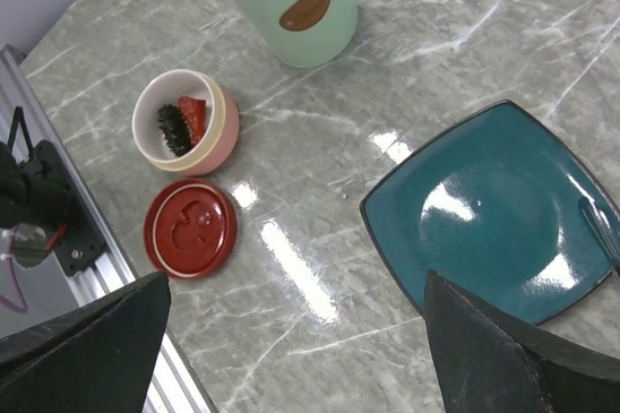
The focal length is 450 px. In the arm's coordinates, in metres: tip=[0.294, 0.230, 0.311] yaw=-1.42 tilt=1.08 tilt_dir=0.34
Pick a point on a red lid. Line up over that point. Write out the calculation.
Red lid: at (191, 227)
Where the gripper would land: (411, 298)
Error right in the picture ~ -0.250 m
Error up in the picture ~ 0.083 m
Picture right, in the arm's axes = (cos(yaw), sin(yaw)) = (cos(-1.42), sin(-1.42)) = (0.150, -0.989)
Picture up, in the arm's axes = (-sin(yaw), cos(yaw)) = (0.989, 0.150)
Move = error right * picture right + error up * picture up = -0.250 * (0.150, -0.989) + 0.083 * (0.989, 0.150) = (0.045, 0.260) m
New position = tip + move = (0.294, 0.230) + (0.045, 0.260) = (0.339, 0.490) m
Length of the move = sqrt(0.045**2 + 0.260**2) = 0.264 m
Lined up before the move (within 0.02 m)? 0.264 >= 0.02, so no
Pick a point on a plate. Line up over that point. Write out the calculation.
Plate: at (478, 208)
Where the gripper would land: (411, 298)
Error right in the picture ~ 0.062 m
Error up in the picture ~ 0.079 m
Picture right, in the arm's axes = (cos(yaw), sin(yaw)) = (cos(-1.42), sin(-1.42)) = (0.150, -0.989)
Picture up, in the arm's axes = (-sin(yaw), cos(yaw)) = (0.989, 0.150)
Move = error right * picture right + error up * picture up = 0.062 * (0.150, -0.989) + 0.079 * (0.989, 0.150) = (0.087, -0.049) m
New position = tip + move = (0.294, 0.230) + (0.087, -0.049) = (0.381, 0.181) m
Length of the move = sqrt(0.087**2 + (-0.049)**2) = 0.100 m
Lined up before the move (within 0.02 m)? 0.100 >= 0.02, so no
